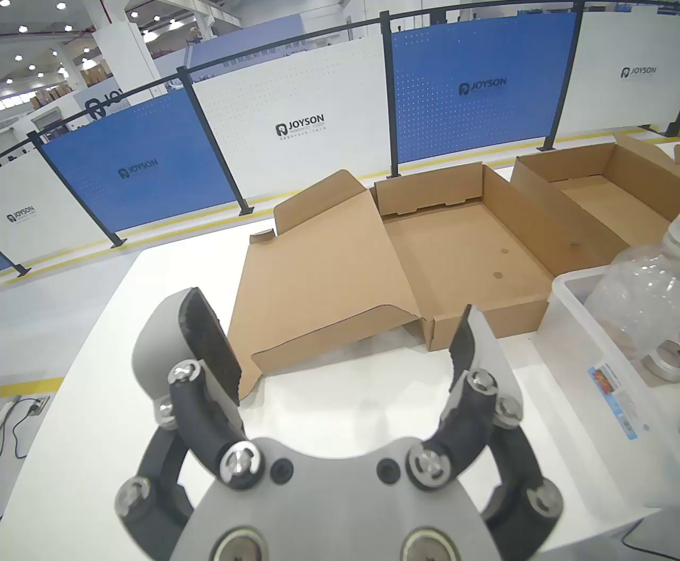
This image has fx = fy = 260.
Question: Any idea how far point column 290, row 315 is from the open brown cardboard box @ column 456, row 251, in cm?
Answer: 28.2

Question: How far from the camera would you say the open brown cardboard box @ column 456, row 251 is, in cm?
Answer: 40.9

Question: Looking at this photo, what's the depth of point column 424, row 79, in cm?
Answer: 186.9

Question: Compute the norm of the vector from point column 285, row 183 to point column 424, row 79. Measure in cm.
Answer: 141.1

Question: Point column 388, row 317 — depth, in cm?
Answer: 25.8

